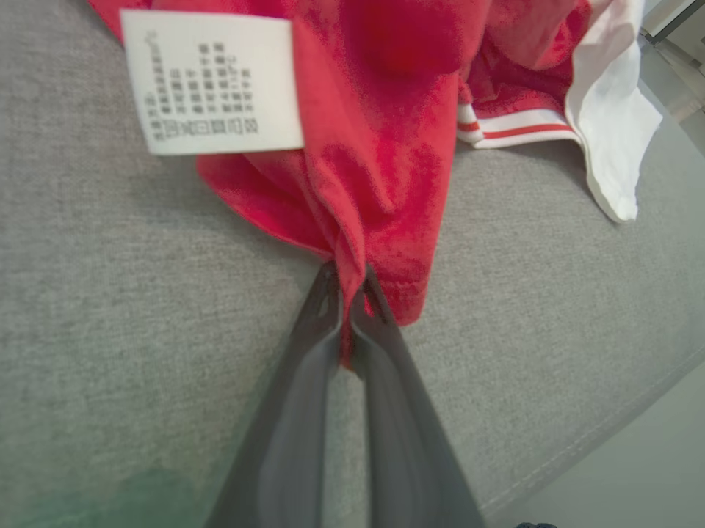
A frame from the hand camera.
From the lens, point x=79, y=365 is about 7.3 cm away.
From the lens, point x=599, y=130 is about 19.7 cm away.
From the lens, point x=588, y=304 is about 17.0 cm away.
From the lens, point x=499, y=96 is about 16.7 cm away.
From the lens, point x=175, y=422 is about 7.8 cm away.
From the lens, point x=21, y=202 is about 7.6 cm away.
